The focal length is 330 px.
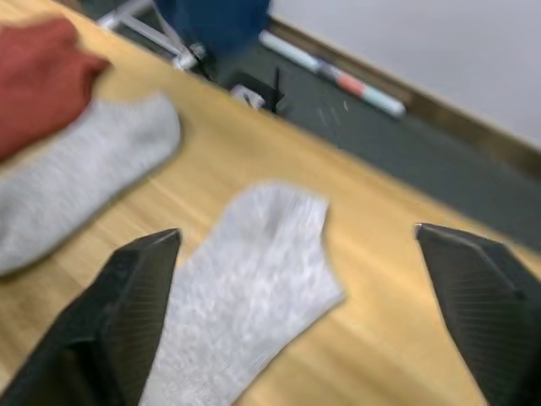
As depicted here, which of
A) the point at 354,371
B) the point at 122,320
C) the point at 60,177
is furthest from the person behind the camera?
the point at 60,177

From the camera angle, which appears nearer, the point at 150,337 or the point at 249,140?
the point at 150,337

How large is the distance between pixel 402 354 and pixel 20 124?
0.345m

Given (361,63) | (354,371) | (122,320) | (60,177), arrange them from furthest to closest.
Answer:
1. (361,63)
2. (60,177)
3. (354,371)
4. (122,320)

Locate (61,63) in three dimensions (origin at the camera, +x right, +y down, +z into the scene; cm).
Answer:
(-20.6, -13.4, 32.1)

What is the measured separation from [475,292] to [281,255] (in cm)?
15.3

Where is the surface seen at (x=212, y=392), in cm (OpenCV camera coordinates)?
(-3.3, 10.7, 18.1)

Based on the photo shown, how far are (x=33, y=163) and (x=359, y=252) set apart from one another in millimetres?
263

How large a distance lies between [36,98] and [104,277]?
311 millimetres

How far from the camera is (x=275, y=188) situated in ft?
0.804

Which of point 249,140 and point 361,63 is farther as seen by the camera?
point 361,63

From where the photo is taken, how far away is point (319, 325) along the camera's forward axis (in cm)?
20.1

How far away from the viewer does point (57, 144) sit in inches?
10.80

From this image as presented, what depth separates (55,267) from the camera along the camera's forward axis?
0.229 metres

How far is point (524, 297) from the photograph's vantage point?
0.061 meters

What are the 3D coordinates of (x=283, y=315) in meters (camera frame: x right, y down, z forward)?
(0.007, 0.070, 0.201)

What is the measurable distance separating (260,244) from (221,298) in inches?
1.73

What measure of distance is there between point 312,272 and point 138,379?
0.152 meters

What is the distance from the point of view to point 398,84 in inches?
40.29

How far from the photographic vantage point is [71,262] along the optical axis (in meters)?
0.231

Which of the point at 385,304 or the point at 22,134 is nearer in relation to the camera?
the point at 385,304

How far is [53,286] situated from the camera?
0.222 meters

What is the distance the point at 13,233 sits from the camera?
9.52 inches
